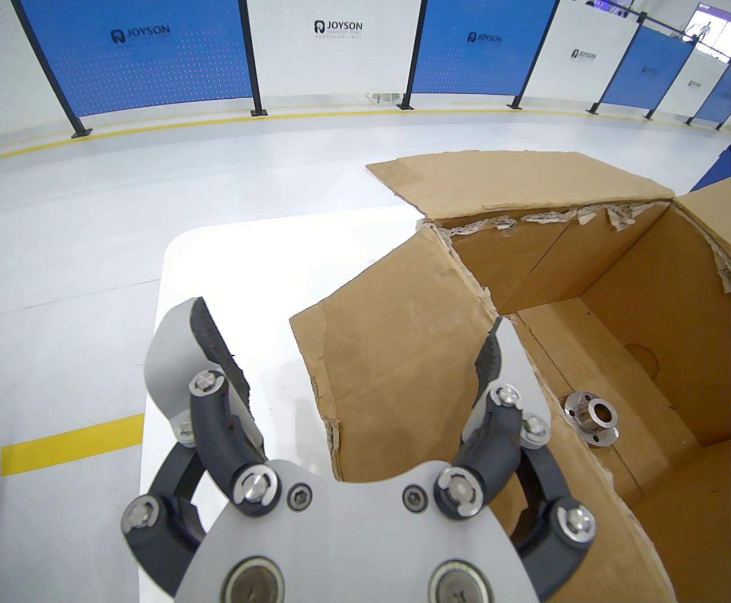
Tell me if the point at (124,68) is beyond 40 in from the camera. yep
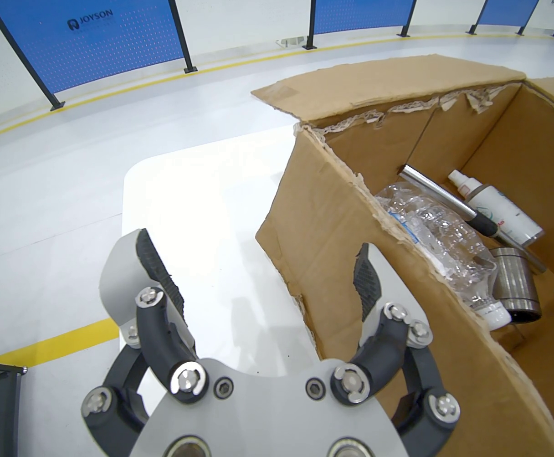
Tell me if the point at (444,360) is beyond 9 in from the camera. nope
